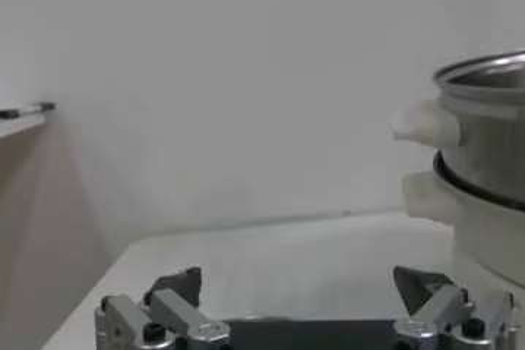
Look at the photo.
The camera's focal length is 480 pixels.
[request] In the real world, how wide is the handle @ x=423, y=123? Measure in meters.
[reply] Approx. 0.048 metres.
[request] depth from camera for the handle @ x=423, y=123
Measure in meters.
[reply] Approx. 0.341 metres.
